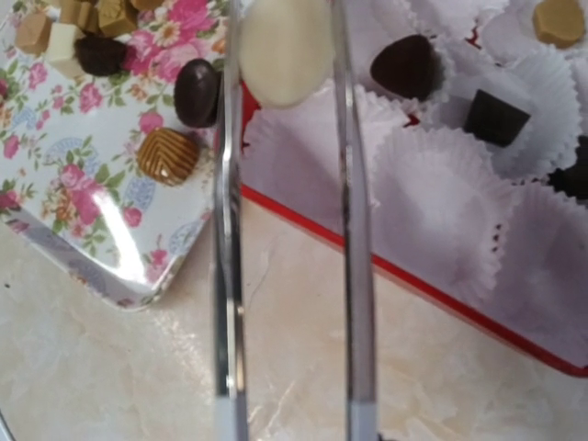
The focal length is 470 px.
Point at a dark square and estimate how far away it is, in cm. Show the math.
Pixel: (496, 116)
Edges: (469, 108), (518, 134)
Size in the image = √((518 − 469)² + (134 − 108)²) = 55 px
Real size ≈ 2.5 cm
Depth = focal length × real size / size in the image = 470 × 2.5 / 55 = 21.4 cm
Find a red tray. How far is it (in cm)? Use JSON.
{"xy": [413, 278], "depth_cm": 16.6}
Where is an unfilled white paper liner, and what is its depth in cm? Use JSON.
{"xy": [432, 193], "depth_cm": 21.8}
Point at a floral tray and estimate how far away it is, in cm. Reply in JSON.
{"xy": [83, 184], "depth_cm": 26.1}
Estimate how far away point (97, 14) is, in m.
0.261
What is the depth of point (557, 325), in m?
0.193
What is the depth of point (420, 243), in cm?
21.5
